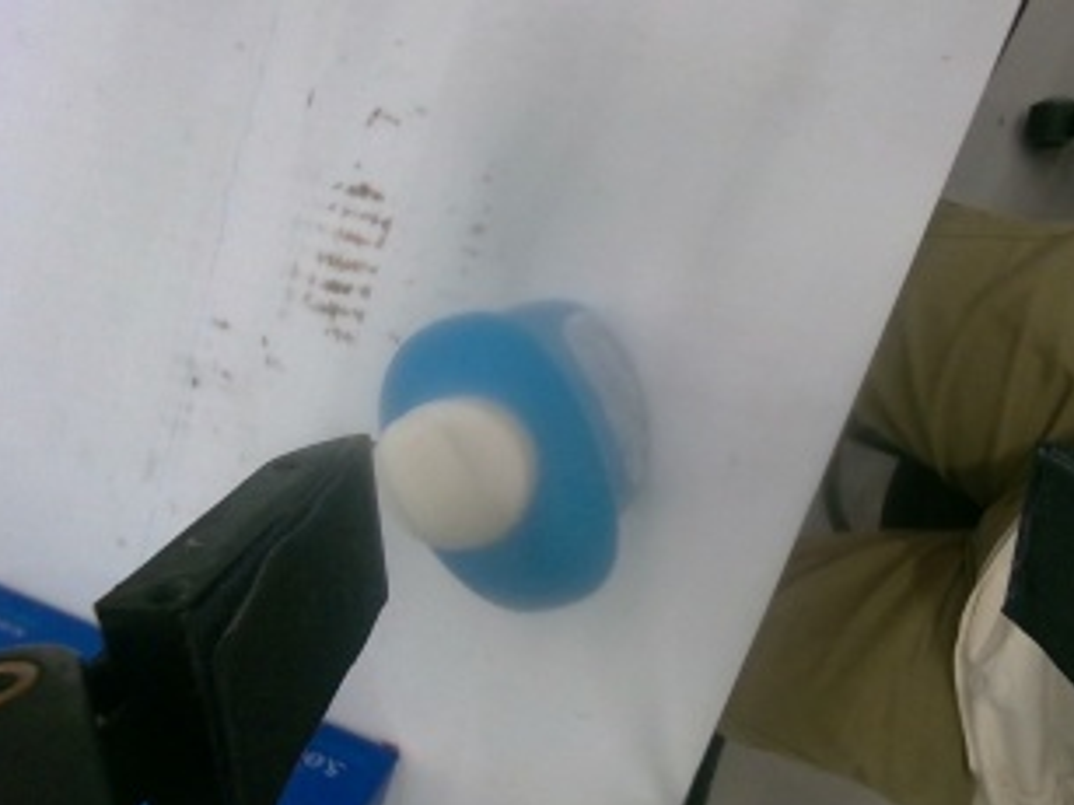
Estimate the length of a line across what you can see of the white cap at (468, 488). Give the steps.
Physical size ≈ 3.3 cm
Edges: (426, 403), (495, 541)
Apparent size = √((495 - 426)² + (541 - 403)²) = 154 px
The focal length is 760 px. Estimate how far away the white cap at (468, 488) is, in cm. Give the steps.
Distance from the camera = focal length × physical size / apparent size = 760 × 3.3 / 154 = 16.3 cm
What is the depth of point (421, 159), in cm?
33.9
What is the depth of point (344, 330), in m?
0.354
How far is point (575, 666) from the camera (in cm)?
36.9
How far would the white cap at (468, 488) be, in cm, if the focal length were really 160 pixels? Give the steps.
Distance from the camera = focal length × physical size / apparent size = 160 × 3.3 / 154 = 3.4 cm
